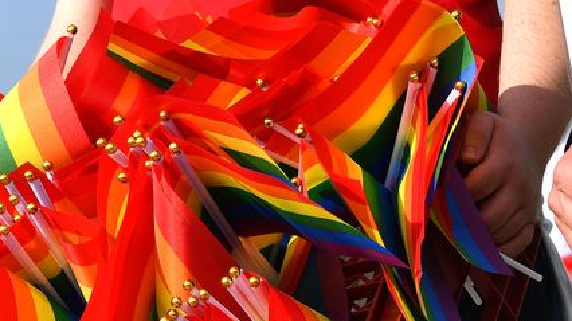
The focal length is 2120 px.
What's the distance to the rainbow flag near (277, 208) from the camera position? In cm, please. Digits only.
117.0

